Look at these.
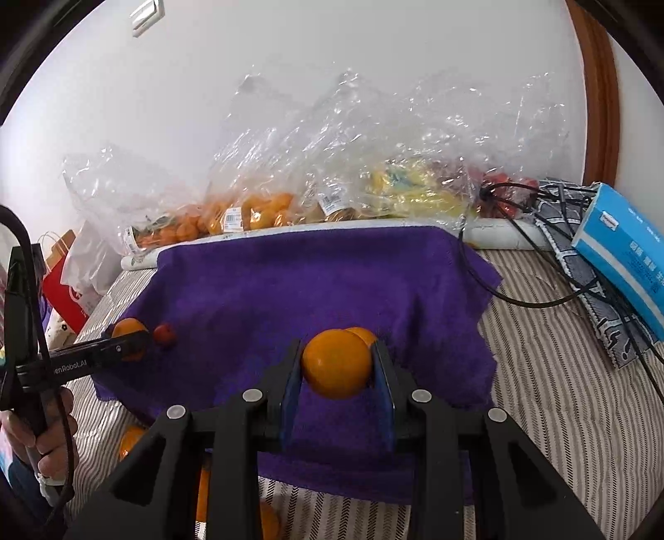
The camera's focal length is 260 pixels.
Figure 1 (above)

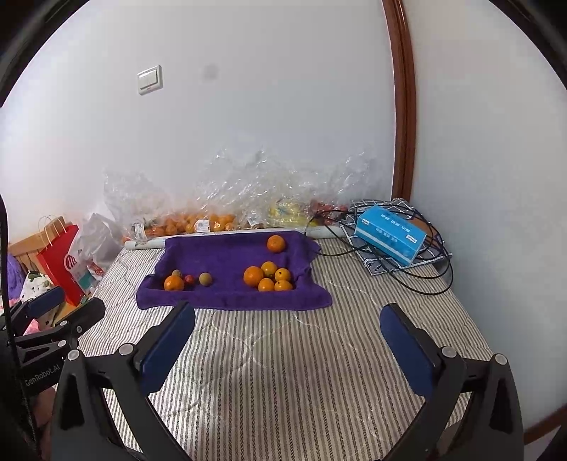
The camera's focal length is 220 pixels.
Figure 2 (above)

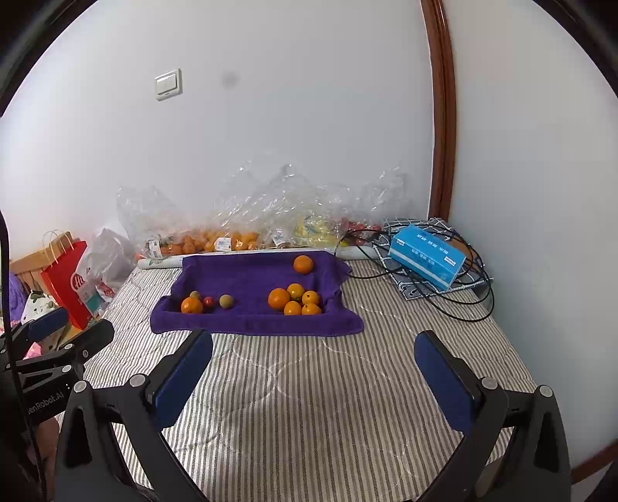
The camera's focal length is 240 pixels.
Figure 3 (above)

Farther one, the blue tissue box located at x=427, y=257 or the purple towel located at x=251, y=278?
the purple towel
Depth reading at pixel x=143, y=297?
47.6 cm
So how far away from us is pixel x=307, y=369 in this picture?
33.0 cm
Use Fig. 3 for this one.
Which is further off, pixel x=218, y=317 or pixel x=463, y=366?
pixel x=218, y=317
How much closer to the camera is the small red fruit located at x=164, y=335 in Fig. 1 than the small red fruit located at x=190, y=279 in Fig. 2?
22.2 cm
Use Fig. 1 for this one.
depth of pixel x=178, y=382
18.1 cm
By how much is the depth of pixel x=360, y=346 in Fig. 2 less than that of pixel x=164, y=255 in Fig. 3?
25.8 cm
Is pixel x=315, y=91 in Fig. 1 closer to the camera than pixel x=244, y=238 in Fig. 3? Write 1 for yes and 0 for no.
1
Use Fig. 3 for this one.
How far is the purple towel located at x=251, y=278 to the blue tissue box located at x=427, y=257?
37.8 cm
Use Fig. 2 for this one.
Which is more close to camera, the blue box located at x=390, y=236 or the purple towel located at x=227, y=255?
the blue box
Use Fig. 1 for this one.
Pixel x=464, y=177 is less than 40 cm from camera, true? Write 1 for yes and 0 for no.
1
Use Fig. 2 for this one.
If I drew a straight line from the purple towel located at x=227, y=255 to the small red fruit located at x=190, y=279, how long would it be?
12.1 cm
